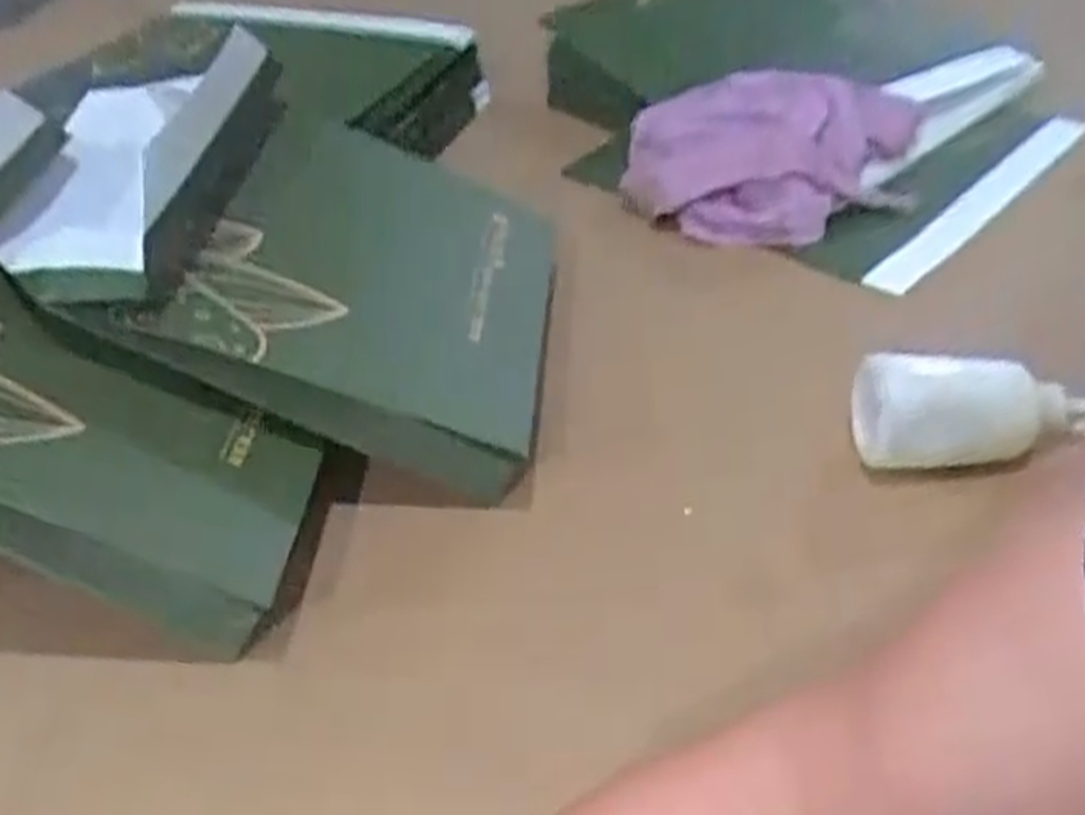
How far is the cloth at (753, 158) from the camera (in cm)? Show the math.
Edge pixels: (620, 188), (910, 199)
True size: about 23.2 cm
Size in the image = sqrt((910 - 620)^2 + (199 - 188)^2) = 290 px
Focal length: about 1130 px
Depth = focal length * true size / size in the image = 1130 * 23.2 / 290 = 90.4 cm
